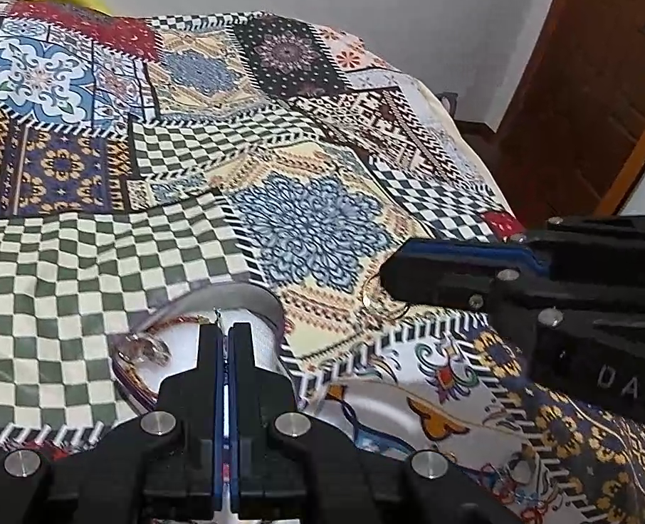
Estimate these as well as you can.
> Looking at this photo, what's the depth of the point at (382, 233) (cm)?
About 33.9 cm
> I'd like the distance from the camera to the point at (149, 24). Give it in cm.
About 64.0 cm
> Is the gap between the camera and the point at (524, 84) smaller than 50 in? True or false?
False
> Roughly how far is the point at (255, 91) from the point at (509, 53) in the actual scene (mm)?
About 1834 mm
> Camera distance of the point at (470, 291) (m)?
About 0.131 m
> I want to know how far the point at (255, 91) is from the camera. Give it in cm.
About 60.2 cm
